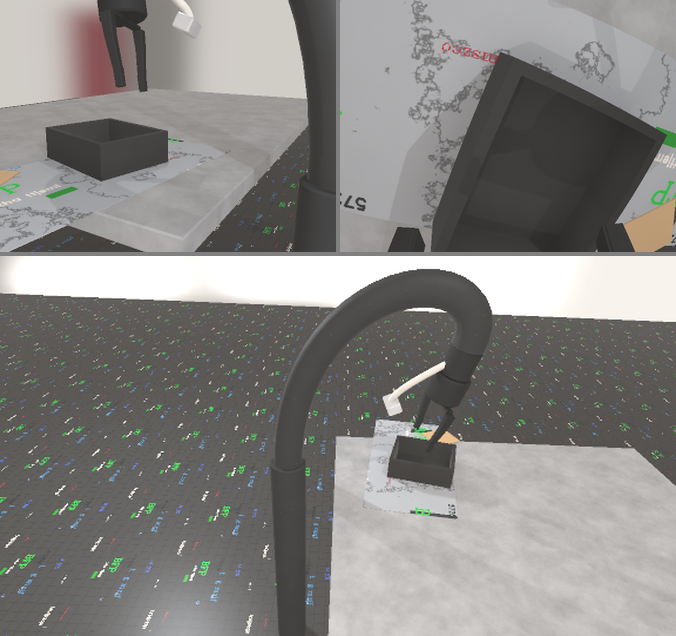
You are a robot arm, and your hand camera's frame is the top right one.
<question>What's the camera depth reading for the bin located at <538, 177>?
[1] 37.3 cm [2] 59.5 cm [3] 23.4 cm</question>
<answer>3</answer>
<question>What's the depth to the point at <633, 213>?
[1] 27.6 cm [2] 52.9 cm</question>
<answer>1</answer>
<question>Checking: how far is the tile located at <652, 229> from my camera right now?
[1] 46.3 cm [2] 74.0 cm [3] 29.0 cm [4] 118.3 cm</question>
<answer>3</answer>
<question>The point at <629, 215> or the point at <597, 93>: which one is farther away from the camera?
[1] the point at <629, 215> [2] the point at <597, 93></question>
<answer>1</answer>
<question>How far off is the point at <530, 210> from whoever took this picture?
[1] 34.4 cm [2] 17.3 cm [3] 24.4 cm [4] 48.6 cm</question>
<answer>3</answer>
